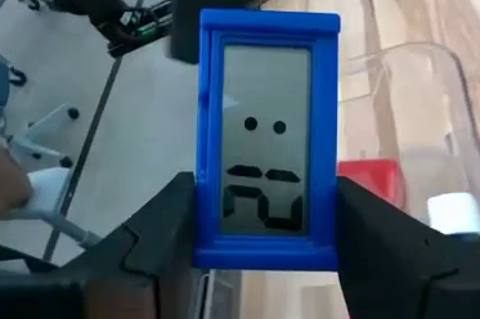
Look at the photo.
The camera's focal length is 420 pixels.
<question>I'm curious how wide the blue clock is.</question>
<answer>approx. 3.3 cm</answer>
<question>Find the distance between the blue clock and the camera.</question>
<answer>approx. 9.9 cm</answer>
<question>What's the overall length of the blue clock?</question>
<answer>approx. 5.9 cm</answer>
